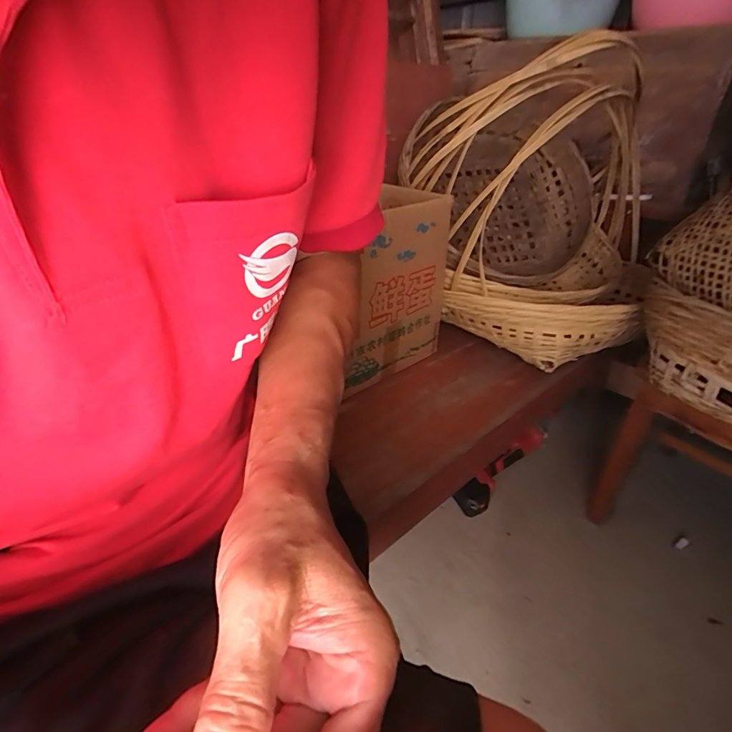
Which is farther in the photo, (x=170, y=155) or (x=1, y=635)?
(x=1, y=635)

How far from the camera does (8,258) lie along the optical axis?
16.6cm

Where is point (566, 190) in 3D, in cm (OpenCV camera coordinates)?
(51.6, -45.3, 110.9)

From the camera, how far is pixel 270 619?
15.5 cm

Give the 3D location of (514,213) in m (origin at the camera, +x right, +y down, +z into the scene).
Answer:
(0.399, -0.411, 1.157)

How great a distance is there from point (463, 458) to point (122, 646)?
0.538m

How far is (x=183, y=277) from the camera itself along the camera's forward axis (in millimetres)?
219

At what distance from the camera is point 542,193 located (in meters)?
1.174

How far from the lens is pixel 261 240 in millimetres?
225

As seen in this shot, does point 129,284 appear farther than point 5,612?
No

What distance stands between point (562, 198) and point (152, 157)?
1.170m

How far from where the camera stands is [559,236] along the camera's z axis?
1143 mm

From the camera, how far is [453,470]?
0.681m

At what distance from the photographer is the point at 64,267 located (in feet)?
0.577

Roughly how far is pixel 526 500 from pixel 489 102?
884 millimetres

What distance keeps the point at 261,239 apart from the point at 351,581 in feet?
0.556

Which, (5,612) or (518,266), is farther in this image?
(518,266)

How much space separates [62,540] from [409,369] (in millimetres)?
699

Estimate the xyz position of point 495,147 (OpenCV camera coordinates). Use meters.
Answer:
(0.353, -0.594, 1.170)

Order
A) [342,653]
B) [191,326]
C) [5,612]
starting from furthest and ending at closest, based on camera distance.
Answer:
[5,612], [191,326], [342,653]

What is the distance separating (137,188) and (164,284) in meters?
0.047

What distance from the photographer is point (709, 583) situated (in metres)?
0.834

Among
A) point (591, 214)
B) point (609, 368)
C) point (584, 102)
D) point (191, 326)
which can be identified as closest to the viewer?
point (191, 326)
